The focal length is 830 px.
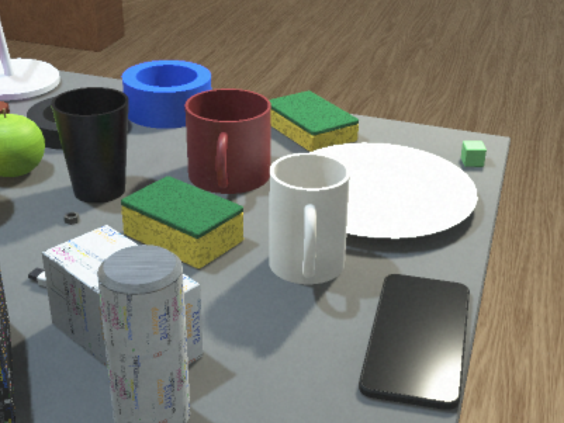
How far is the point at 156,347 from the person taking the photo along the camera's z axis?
545 millimetres

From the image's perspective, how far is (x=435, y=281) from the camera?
74.4 centimetres

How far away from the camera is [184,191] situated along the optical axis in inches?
32.18

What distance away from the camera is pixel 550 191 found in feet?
8.825

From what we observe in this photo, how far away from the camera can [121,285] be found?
0.522m

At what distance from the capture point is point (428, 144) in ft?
3.311

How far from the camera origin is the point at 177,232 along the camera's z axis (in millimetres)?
767

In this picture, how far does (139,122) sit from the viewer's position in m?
1.039

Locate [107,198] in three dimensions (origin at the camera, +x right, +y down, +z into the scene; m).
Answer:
(-0.178, -0.013, 0.874)

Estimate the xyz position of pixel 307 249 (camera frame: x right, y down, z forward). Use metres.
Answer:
(0.022, 0.031, 0.692)

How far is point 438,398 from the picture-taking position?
615 millimetres

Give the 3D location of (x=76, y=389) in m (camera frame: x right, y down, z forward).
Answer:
(-0.151, 0.132, 0.636)
